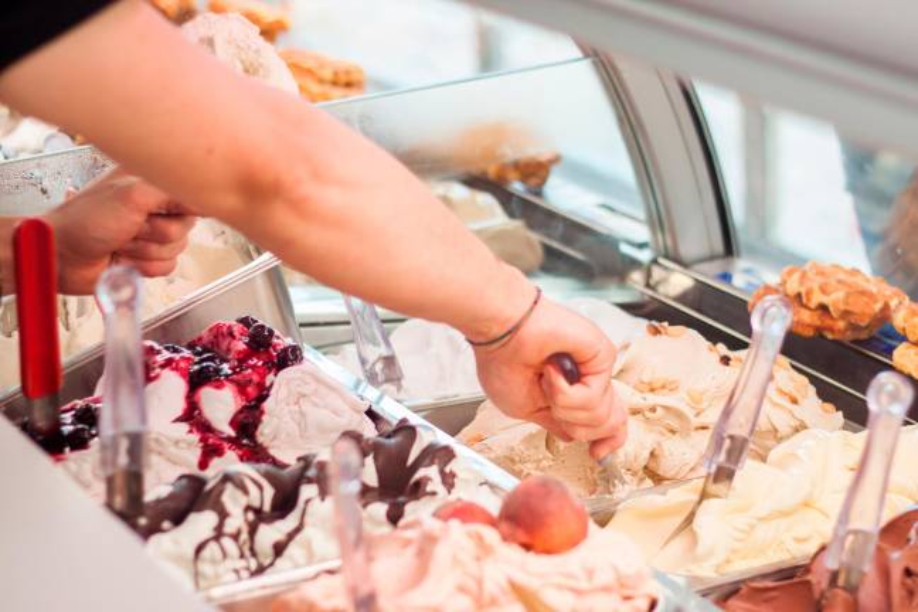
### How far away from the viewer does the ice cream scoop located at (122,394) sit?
Around 1.31 m.

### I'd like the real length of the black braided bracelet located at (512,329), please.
Approximately 0.06 m.

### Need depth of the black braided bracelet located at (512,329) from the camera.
The camera is 1.53 m from the black braided bracelet located at (512,329).

